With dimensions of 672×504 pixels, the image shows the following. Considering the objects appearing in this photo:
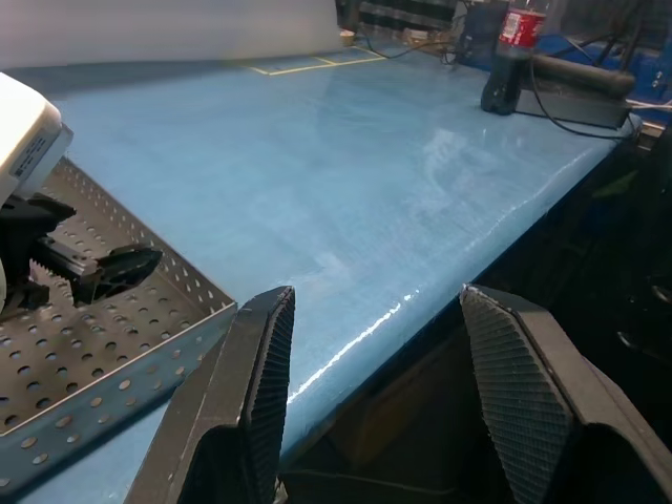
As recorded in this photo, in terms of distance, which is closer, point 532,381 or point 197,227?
point 532,381

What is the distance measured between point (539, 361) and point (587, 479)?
0.02m

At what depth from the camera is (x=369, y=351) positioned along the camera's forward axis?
1.001 ft

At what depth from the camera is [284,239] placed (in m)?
0.39

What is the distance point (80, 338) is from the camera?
26.9 centimetres

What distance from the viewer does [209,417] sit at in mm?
63

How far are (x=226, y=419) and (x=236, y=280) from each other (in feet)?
0.94

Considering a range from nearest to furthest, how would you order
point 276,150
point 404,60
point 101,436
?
point 101,436
point 276,150
point 404,60

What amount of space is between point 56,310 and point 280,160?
31.3 centimetres

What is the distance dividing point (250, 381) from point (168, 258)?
0.26 metres

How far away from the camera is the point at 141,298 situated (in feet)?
0.99

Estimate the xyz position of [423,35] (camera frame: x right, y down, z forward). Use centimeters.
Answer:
(29.5, -67.0, 128.7)

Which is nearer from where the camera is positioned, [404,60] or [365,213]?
[365,213]

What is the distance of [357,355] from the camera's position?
0.30 m

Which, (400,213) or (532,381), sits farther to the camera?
(400,213)

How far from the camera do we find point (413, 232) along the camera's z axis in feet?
1.41

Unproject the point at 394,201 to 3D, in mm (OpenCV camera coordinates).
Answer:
(74, -56, 475)

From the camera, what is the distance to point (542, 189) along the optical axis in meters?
0.55

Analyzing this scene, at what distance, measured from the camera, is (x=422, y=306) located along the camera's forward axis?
350 mm

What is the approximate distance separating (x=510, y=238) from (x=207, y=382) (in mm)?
450

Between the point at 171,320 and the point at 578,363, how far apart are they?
26.9 cm

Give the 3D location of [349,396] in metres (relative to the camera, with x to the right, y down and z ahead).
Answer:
(0.014, 0.098, 0.280)

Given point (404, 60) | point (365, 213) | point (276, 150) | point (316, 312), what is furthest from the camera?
point (404, 60)
